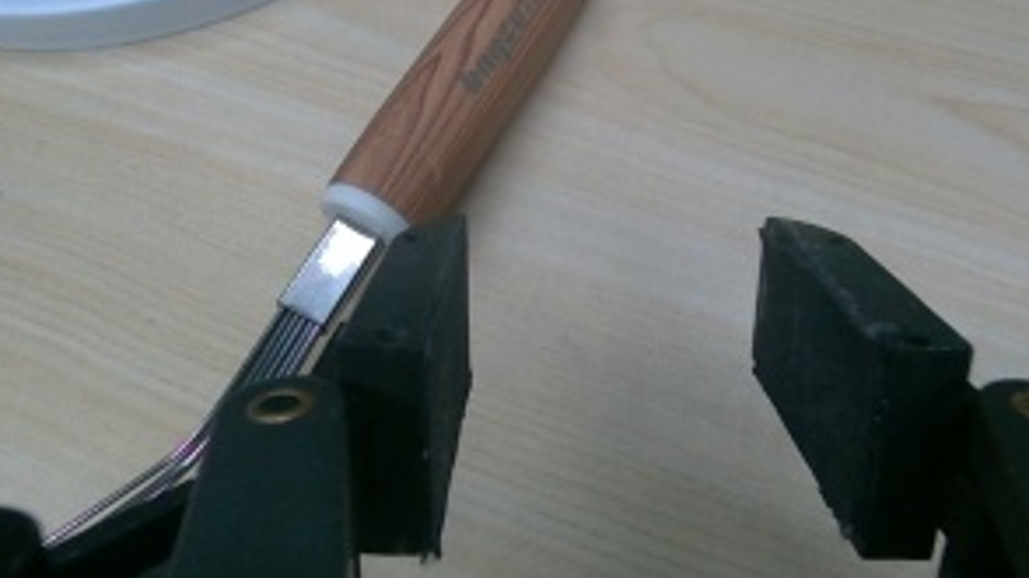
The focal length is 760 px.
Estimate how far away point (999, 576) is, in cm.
6.2
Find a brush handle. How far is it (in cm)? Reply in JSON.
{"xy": [418, 152], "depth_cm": 15.0}
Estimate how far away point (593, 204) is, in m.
0.17
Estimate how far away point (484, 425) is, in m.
0.14
